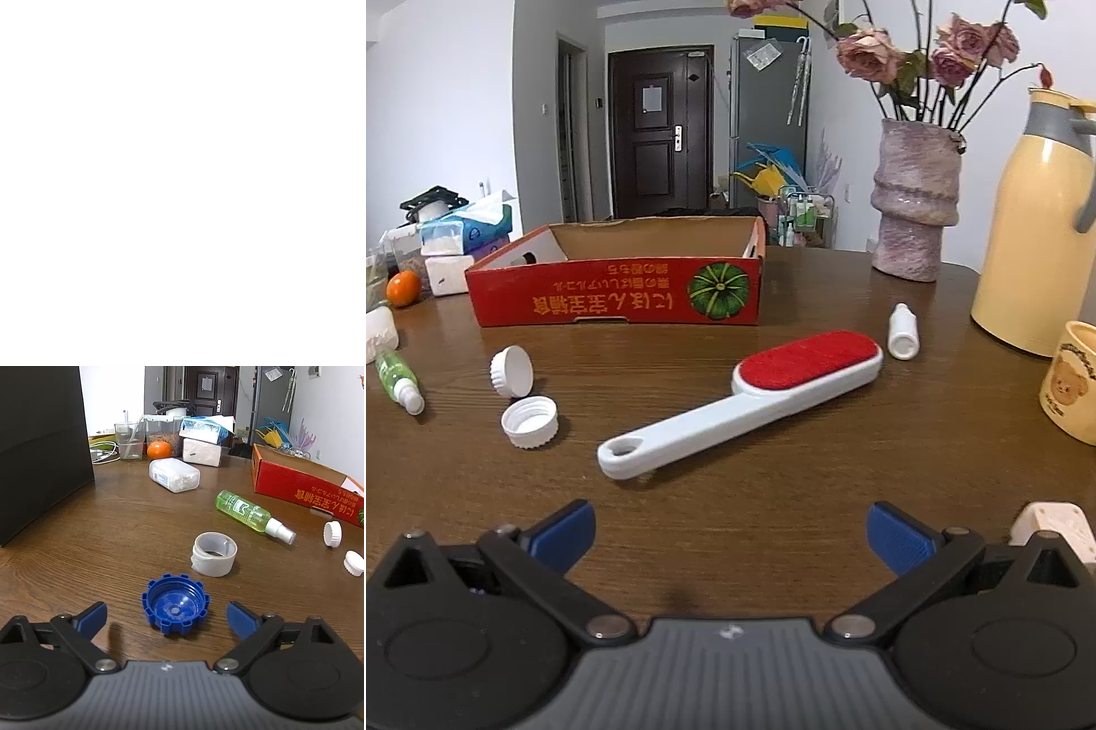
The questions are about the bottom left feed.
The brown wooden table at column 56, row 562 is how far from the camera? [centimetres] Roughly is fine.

21cm.

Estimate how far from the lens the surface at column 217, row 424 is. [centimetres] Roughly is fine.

46cm.

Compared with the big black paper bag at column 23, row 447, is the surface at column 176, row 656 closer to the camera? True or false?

True.

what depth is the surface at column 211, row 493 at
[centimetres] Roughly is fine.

38cm.

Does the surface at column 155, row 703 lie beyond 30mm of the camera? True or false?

True.

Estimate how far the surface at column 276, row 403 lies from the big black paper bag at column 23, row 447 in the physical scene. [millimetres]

3198mm.

